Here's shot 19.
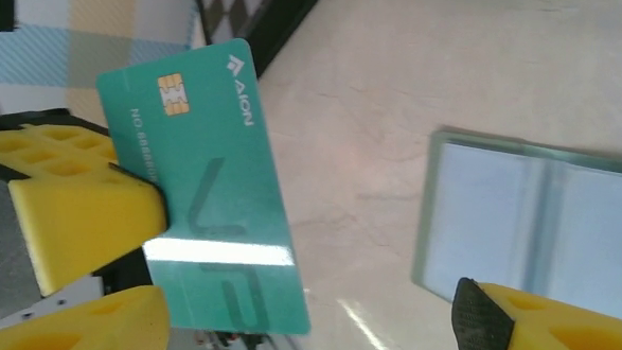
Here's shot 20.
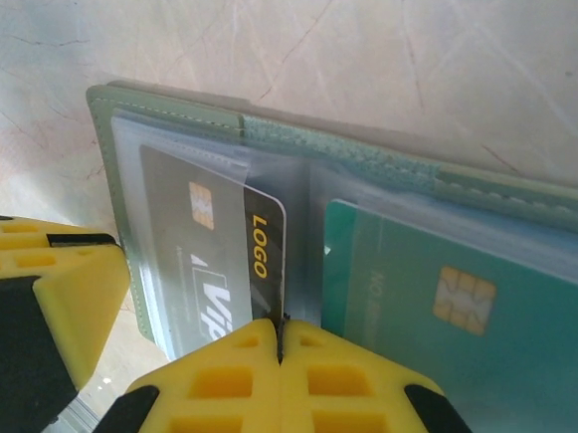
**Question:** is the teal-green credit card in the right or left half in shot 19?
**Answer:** left

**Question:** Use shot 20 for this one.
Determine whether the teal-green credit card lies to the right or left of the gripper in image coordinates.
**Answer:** right

